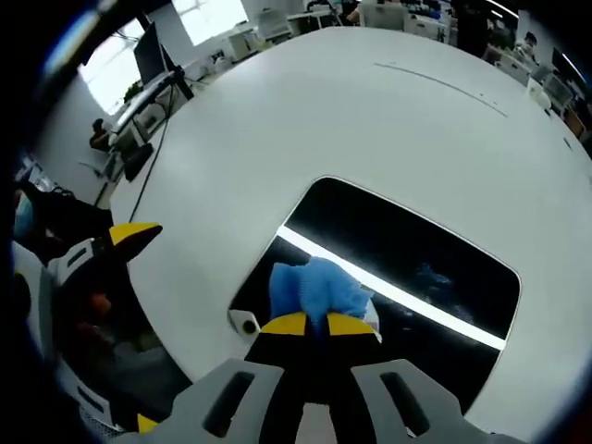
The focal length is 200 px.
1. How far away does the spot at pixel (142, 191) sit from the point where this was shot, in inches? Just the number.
10.4
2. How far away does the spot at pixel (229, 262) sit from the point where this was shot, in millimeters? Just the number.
170
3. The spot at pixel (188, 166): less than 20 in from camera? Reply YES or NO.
YES
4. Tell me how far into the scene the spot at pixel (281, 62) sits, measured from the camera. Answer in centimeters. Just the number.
37.4
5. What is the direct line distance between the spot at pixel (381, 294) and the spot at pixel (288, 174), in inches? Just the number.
5.7
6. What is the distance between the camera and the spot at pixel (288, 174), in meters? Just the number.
0.197
